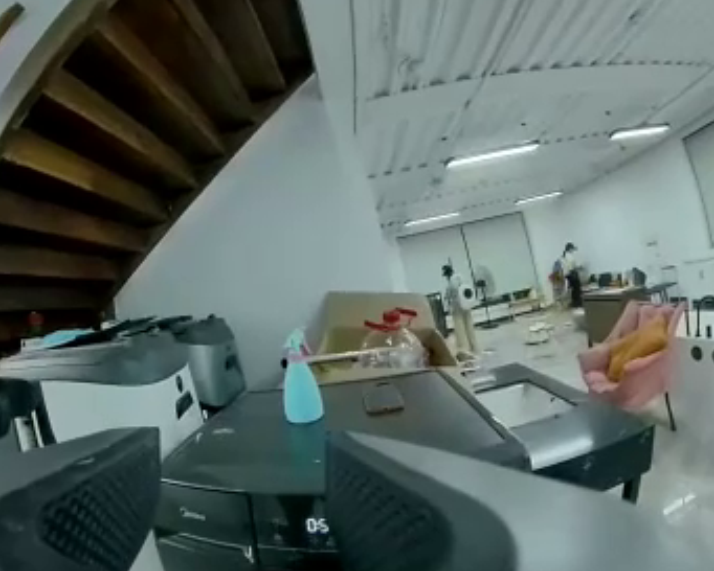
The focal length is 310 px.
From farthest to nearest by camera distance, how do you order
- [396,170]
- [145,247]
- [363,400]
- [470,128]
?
[396,170] > [470,128] > [145,247] > [363,400]

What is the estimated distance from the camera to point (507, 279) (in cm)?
591.5

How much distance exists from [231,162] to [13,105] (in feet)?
4.477

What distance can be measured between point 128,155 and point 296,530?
1.613 meters

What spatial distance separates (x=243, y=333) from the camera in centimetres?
185.3

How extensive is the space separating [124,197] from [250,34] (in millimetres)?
1083

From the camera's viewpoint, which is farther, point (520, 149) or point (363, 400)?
point (520, 149)

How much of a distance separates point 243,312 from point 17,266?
4.310 feet

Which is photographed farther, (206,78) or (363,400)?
(206,78)

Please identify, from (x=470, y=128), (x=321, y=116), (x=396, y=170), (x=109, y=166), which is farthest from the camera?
(x=396, y=170)

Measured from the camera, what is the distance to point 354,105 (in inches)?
85.89

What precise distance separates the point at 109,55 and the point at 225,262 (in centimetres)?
132.6

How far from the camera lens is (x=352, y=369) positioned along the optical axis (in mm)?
1150

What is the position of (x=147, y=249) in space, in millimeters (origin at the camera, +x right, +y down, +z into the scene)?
(-1360, -237, 1736)

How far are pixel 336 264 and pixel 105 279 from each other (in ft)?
4.968

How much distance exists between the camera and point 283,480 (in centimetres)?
41.6

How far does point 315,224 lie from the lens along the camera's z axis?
195.8 centimetres

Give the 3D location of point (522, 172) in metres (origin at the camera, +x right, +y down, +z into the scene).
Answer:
(2.901, -1.842, 5.288)

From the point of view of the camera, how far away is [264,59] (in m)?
1.444

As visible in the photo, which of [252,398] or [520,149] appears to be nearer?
[252,398]

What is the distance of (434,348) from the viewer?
1.615m

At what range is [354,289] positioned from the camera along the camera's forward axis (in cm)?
202.5

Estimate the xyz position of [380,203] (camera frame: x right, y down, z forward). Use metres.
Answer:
(0.450, -1.456, 5.726)
